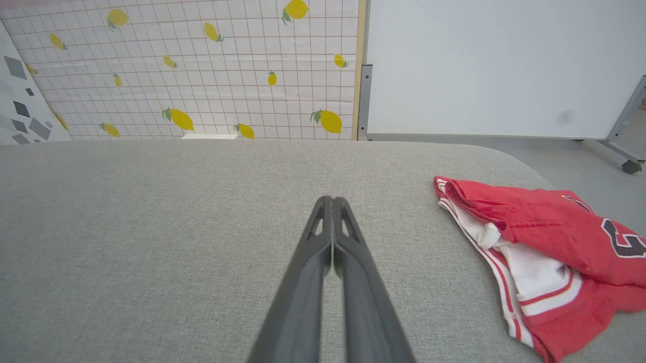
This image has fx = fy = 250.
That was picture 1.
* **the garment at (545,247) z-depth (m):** 0.22
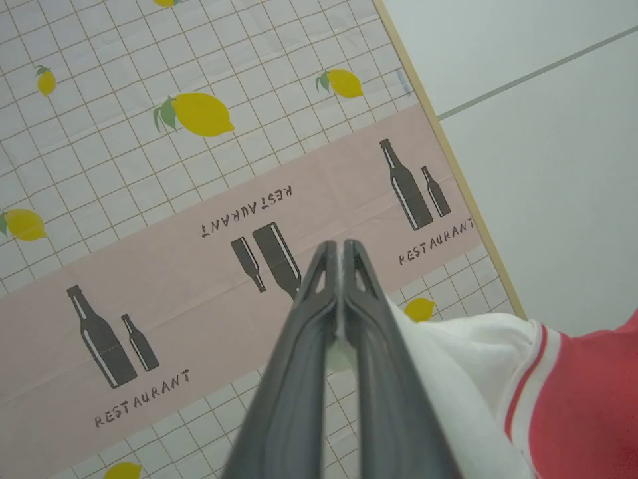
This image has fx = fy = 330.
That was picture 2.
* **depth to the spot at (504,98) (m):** 0.72
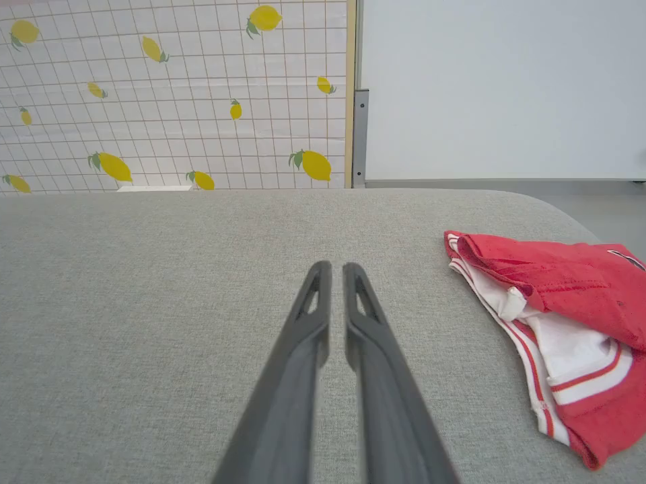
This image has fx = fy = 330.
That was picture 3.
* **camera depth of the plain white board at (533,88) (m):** 0.95
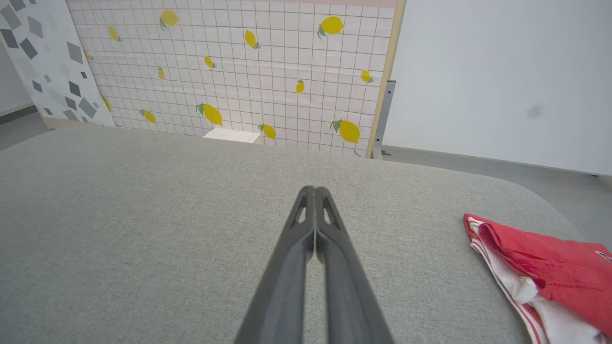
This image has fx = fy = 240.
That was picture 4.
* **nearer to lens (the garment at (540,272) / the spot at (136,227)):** garment at (540,272)
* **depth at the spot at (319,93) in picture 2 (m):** 0.57
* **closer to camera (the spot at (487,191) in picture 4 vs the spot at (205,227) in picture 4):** spot at (205,227) in picture 4
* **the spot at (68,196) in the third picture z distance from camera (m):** 0.47
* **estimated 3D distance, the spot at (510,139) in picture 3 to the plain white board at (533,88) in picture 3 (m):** 0.15
